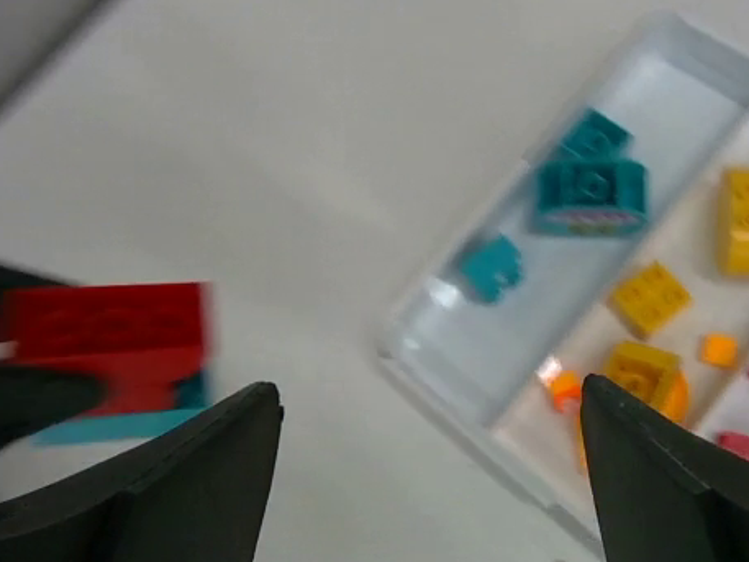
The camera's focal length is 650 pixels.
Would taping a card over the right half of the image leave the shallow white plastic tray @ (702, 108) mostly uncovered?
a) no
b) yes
a
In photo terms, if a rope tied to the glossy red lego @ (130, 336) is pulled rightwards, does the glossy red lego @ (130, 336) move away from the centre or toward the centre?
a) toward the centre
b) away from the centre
a
